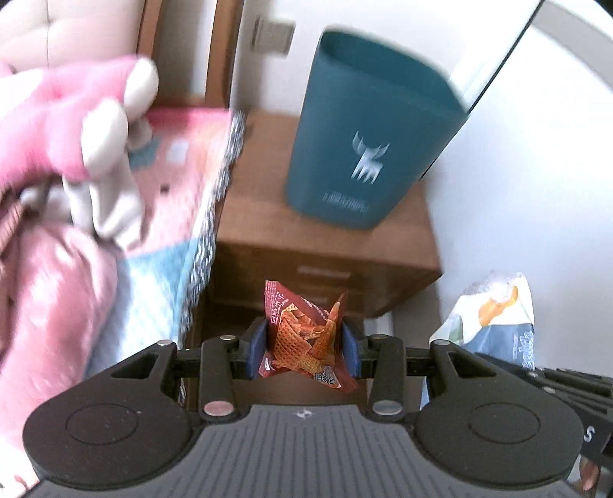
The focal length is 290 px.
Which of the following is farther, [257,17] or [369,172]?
[257,17]

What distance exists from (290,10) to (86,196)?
0.524 meters

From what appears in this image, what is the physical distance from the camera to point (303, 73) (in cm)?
58.4

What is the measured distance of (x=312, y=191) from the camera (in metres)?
0.457

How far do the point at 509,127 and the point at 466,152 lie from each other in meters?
0.154

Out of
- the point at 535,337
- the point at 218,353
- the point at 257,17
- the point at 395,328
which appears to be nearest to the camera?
the point at 218,353

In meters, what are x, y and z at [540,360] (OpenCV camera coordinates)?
(0.391, 0.179, 0.332)

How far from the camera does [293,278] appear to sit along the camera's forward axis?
614 mm

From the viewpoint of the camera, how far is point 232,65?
475mm

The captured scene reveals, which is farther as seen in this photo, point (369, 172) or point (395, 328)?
point (395, 328)

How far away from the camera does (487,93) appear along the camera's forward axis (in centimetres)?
50.1

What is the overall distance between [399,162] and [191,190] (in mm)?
351

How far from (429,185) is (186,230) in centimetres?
64.8

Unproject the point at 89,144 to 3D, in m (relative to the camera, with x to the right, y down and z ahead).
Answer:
(-0.258, -0.131, 0.254)

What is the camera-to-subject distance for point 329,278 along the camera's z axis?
611 millimetres

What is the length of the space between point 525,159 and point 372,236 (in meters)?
0.354

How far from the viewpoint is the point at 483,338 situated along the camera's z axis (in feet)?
0.489

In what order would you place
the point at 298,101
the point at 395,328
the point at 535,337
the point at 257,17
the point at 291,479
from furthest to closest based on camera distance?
1. the point at 395,328
2. the point at 298,101
3. the point at 257,17
4. the point at 535,337
5. the point at 291,479

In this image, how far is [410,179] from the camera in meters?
0.408

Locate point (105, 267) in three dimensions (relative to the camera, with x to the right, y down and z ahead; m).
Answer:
(-0.267, 0.018, 0.317)

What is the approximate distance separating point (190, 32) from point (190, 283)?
489 millimetres

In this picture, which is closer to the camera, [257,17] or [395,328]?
[257,17]

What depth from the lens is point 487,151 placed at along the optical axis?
52.0cm
